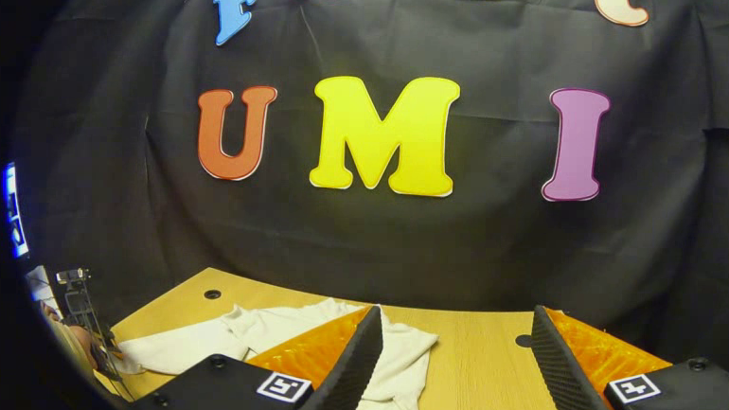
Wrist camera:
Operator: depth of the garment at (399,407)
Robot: Estimated at 16.1 inches.
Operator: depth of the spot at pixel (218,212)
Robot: Estimated at 34.5 inches.
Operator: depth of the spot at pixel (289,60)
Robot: Estimated at 29.4 inches.
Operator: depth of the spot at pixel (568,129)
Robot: Estimated at 22.2 inches.
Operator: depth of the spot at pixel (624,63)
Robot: Estimated at 18.7 inches.
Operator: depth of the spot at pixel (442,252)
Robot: Estimated at 28.5 inches.
